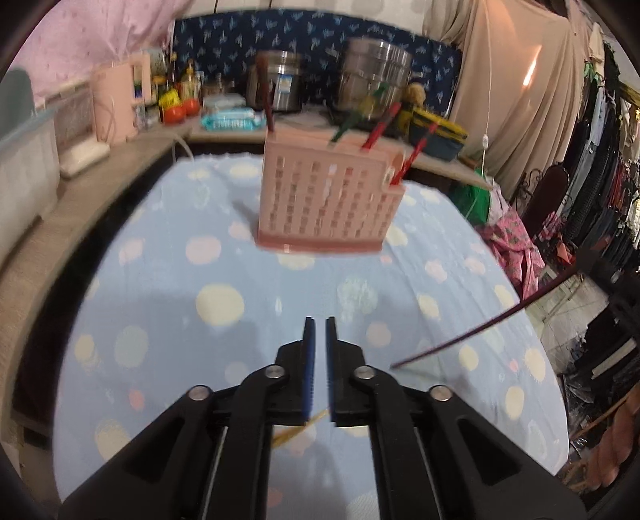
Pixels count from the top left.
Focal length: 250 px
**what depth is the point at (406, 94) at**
32.7 inches or so.

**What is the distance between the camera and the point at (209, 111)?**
Roughly 26.2 inches from the viewpoint.

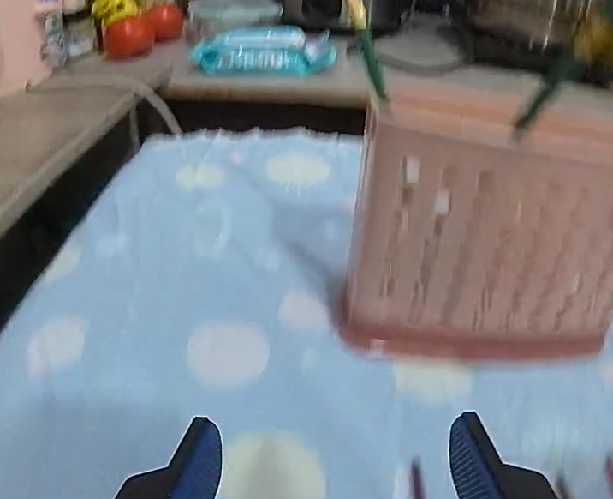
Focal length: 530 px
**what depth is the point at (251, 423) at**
10.5 inches or so.

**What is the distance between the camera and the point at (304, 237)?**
Roughly 16.0 inches from the viewpoint.

